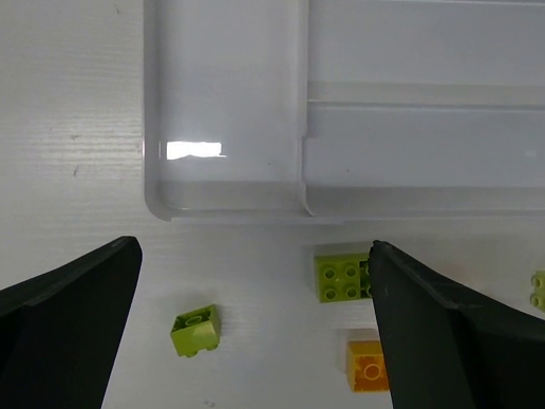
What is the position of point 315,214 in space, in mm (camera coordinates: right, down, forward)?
(33, 7, 319)

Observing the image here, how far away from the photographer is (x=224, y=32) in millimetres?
297

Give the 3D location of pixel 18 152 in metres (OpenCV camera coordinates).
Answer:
(-0.186, -0.038, 0.298)

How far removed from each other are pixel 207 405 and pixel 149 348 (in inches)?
2.67

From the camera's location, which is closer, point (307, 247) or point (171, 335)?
point (171, 335)

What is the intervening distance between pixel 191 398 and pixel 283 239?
0.151 metres

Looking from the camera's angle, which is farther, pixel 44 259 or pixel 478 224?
pixel 478 224

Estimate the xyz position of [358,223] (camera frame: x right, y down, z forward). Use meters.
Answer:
(0.067, 0.015, 0.326)

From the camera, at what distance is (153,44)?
0.964 ft

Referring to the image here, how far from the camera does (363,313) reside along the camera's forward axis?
0.336 metres

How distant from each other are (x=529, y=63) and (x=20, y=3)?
376mm

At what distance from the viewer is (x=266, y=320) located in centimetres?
33.1

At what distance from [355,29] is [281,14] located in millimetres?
55

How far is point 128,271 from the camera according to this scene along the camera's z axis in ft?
0.458

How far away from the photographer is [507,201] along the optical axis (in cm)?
33.0

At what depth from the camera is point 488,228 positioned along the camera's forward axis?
0.334 meters

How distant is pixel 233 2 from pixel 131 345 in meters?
0.271

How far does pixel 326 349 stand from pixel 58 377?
0.272 meters

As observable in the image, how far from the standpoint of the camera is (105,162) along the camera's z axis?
11.98 inches

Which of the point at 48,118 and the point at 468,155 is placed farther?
the point at 468,155

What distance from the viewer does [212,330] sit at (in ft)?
0.981
